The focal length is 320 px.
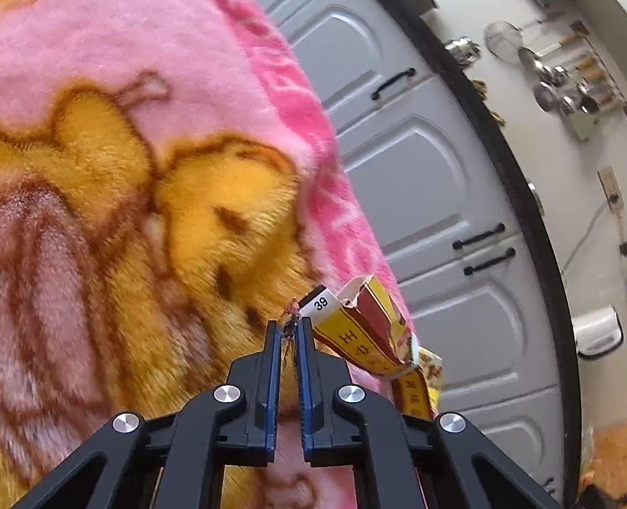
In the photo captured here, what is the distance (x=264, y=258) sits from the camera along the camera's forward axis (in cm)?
14.5

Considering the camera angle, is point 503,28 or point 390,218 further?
point 503,28

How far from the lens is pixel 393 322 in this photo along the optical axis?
15.3 centimetres

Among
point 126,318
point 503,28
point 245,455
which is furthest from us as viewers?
point 503,28

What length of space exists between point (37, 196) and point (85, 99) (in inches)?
2.09

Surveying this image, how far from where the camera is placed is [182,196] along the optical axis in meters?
0.125

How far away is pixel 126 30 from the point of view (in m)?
0.128

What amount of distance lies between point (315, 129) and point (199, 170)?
0.376ft

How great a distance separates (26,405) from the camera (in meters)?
0.054

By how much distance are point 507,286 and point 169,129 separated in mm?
715

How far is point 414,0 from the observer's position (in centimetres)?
89.9

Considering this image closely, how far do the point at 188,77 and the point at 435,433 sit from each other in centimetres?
19.8

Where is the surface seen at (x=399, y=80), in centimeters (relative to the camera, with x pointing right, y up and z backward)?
(20.7, 40.2, -65.6)

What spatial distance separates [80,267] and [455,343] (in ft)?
2.587

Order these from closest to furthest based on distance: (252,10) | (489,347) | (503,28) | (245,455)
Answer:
(245,455), (252,10), (489,347), (503,28)

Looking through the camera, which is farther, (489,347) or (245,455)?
(489,347)

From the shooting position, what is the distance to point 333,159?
24.5 centimetres

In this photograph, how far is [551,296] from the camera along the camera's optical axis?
55.9 centimetres

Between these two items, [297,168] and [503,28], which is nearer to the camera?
[297,168]

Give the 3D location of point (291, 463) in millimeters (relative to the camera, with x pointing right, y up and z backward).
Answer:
(-7, -90, -118)

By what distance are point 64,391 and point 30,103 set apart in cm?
10.6

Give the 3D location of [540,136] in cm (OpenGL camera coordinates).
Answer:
(85.1, 43.3, -92.2)

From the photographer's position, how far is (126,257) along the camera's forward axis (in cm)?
9.7
